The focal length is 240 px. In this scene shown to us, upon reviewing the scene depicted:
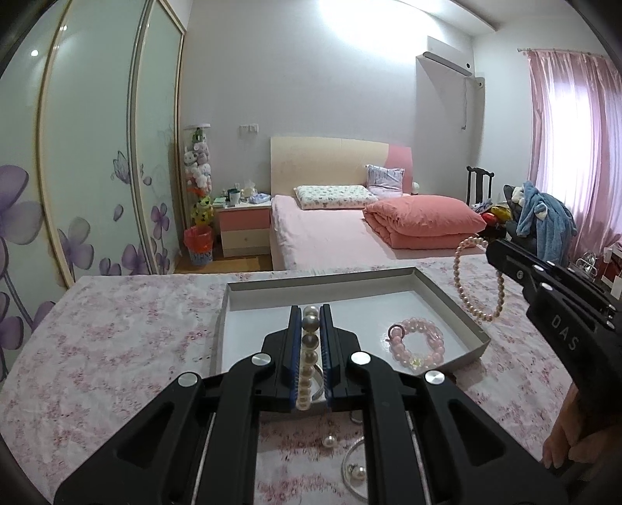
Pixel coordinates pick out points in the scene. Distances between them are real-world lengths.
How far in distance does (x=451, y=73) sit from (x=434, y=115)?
767 millimetres

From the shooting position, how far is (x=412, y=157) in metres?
2.368

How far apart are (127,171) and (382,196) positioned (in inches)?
78.78

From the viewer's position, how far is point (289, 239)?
1.380 metres

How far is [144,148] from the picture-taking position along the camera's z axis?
121.9 cm

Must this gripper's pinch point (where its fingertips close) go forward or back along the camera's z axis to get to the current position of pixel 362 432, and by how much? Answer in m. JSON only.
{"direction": "forward", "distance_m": 0.048}

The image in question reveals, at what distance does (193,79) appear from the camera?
160.9cm

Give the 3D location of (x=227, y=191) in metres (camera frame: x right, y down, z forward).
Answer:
(-0.757, -0.560, 2.064)

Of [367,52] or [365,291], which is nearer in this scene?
[365,291]

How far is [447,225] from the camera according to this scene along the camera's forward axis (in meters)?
1.238

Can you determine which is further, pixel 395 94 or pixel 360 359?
pixel 395 94

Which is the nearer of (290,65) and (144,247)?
(144,247)

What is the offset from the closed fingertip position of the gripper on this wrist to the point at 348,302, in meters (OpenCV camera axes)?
(0.060, 0.044, 0.238)

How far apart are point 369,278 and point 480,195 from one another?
266.4 cm

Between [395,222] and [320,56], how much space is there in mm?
1844

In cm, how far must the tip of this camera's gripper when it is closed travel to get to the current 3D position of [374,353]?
18.8

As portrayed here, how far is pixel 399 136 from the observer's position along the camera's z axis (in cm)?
225.0

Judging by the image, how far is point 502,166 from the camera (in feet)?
6.809

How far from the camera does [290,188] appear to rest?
219.6cm

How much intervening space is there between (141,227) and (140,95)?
90.2cm

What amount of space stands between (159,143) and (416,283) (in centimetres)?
194.9

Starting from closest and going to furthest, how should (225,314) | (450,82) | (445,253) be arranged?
(225,314) < (445,253) < (450,82)

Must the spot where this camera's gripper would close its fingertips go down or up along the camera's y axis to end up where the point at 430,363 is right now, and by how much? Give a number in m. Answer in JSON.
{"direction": "down", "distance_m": 0.101}

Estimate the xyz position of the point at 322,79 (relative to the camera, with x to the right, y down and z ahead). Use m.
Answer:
(0.122, -1.669, 1.878)

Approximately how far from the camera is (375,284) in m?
0.397

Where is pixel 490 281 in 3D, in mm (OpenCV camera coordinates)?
(407, 65, 427)

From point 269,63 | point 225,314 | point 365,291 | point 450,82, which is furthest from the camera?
point 450,82
